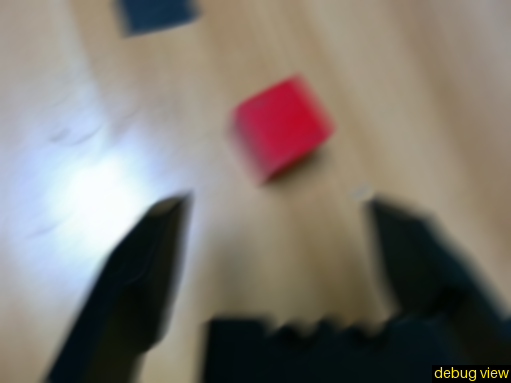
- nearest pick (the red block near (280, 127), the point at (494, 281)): the red block near (280, 127)
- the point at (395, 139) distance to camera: 213 millimeters
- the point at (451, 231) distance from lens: 203 millimeters
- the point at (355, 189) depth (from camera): 203 millimeters
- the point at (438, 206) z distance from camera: 205 millimeters
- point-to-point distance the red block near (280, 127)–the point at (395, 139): 95 millimeters
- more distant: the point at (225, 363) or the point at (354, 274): the point at (354, 274)
